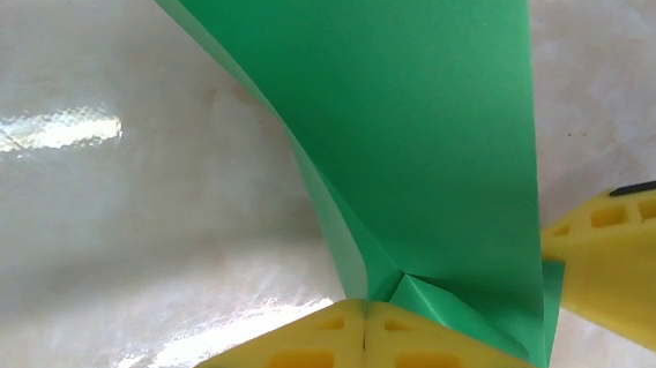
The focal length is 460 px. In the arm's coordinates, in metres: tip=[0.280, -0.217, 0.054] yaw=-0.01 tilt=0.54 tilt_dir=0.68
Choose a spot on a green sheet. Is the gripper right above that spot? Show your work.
Green sheet: pixel (371, 19)
Spot straight below the gripper: (306, 262)
Error right in the image ≈ -0.001 m
Error up in the image ≈ 0.061 m
Image right, in the arm's axes = (cos(yaw), sin(yaw)) = (cos(-0.01), sin(-0.01)) = (1.000, -0.010)
Image up, in the arm's axes = (-sin(yaw), cos(yaw)) = (0.010, 1.000)
Move = error right × image right + error up × image up = -0.001 × (1.000, -0.010) + 0.061 × (0.010, 1.000) = (0.000, 0.061) m
Target = tip + move = (0.280, -0.217) + (0.000, 0.061) = (0.280, -0.156) m
Length of the move = √(0.000² + 0.061²) = 0.061 m
Lined up (within 0.02 m)? 0.061 ≥ 0.02, so no
